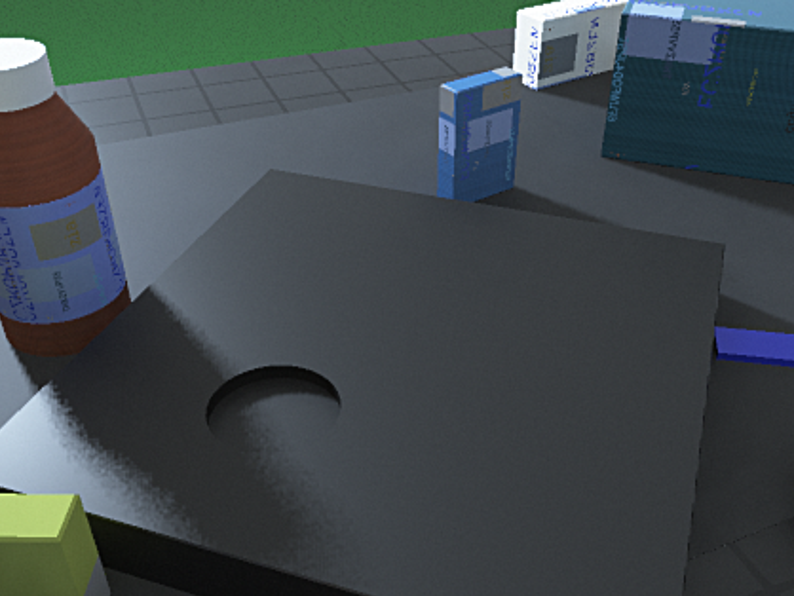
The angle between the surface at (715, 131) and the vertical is 0 degrees.
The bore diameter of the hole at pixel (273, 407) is 4.1 centimetres.
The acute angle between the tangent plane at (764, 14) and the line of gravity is 90 degrees.
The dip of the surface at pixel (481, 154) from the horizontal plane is 90 degrees.
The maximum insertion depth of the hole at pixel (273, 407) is 0.5 centimetres.
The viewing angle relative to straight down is 55 degrees.
